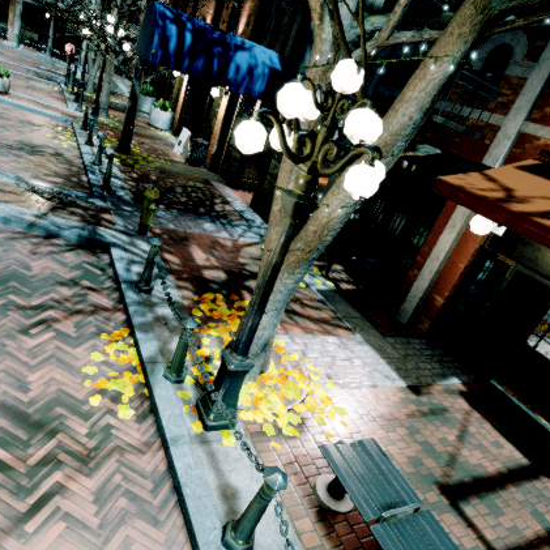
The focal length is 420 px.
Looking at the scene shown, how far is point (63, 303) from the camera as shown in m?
5.63

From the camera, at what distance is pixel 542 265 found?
23.5ft

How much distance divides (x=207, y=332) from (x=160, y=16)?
7.76 meters

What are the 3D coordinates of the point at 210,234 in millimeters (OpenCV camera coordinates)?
(-1509, -923, 9587)

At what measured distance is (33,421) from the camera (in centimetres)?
388

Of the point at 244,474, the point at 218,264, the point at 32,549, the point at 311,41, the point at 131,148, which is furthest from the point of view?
the point at 131,148

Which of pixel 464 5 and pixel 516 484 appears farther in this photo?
pixel 516 484

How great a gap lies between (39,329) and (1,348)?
20.5 inches

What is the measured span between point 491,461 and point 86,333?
18.5ft

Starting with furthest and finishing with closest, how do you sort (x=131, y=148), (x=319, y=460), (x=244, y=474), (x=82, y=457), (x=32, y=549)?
(x=131, y=148) > (x=319, y=460) > (x=244, y=474) > (x=82, y=457) > (x=32, y=549)

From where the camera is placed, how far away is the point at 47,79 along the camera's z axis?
879 inches

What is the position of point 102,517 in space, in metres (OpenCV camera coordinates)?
(-1.43, 2.00, 3.35)

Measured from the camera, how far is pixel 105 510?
3407 mm

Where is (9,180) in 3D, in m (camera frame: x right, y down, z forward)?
(-5.44, -1.91, 8.28)

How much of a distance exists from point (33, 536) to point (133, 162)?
37.6ft

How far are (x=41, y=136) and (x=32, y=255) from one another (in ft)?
25.5

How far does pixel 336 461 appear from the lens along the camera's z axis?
12.7ft

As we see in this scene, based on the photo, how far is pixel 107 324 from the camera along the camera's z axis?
5576mm

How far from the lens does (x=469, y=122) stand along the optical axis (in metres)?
8.31

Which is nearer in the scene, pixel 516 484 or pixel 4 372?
pixel 4 372

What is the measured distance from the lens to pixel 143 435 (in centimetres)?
420

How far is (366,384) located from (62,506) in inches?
169

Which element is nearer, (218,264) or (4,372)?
(4,372)
